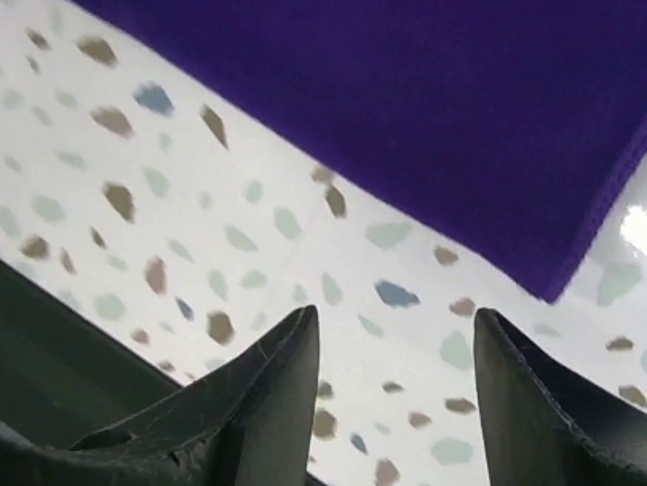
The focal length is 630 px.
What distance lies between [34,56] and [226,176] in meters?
0.10

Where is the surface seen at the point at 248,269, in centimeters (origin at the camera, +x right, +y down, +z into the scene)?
(-3.4, 1.2, 30.0)

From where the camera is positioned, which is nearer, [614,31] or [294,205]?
[614,31]

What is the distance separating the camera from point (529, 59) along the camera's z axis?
0.667 ft

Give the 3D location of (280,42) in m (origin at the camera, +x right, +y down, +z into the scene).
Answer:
(-0.016, -0.077, 0.245)

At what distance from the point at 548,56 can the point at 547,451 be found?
0.16m

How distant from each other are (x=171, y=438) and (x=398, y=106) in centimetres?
17.7

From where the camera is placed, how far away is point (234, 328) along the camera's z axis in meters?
0.32

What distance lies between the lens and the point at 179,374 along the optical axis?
346mm

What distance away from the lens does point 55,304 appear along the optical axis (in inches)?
14.22

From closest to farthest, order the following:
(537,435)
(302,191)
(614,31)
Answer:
(537,435) < (614,31) < (302,191)

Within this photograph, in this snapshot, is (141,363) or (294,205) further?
(141,363)

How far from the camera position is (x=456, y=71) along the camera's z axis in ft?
0.71

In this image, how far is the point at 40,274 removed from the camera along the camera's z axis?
1.170 ft

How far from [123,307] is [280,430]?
0.843ft

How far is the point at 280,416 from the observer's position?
10.4cm

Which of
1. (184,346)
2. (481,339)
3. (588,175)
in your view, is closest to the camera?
(481,339)

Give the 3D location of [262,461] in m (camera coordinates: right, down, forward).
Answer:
(-0.009, 0.031, 0.091)

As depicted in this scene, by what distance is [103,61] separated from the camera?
0.940 feet

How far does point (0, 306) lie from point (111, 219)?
4.18 inches

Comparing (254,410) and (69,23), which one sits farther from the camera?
(69,23)

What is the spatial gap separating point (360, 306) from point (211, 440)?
0.21m

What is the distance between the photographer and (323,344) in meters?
0.30
